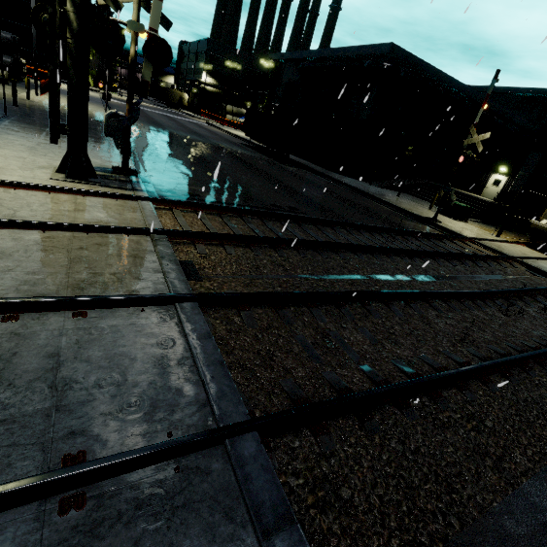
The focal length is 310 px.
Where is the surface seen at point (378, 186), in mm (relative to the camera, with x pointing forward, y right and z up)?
(27947, 9466, 7947)

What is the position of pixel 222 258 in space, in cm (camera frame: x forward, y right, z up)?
(642, -105, 31)

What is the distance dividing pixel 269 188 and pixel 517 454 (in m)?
13.3

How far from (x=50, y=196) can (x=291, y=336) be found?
586 cm

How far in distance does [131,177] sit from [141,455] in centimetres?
878

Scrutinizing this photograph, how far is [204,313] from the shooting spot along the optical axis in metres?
4.37

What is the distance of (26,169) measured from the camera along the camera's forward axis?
24.6ft

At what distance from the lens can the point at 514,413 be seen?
4.50 metres

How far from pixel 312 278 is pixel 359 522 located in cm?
471

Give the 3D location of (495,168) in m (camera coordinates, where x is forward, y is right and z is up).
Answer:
(31.21, 22.38, 10.62)

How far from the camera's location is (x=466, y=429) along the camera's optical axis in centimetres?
392

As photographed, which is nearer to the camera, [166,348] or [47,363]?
[47,363]

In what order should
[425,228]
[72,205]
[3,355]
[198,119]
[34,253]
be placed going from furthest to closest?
[198,119], [425,228], [72,205], [34,253], [3,355]

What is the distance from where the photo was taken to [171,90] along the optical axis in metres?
64.1

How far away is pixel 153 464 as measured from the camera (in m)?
2.44

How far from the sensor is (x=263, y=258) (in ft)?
22.9

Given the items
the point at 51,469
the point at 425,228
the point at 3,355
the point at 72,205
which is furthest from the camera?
the point at 425,228

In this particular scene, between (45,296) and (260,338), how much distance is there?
8.63ft

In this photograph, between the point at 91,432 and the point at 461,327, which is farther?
the point at 461,327

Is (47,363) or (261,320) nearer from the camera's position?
(47,363)

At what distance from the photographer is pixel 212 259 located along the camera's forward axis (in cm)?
627

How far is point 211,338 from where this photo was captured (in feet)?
12.6

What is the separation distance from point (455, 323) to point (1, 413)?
7.29 m
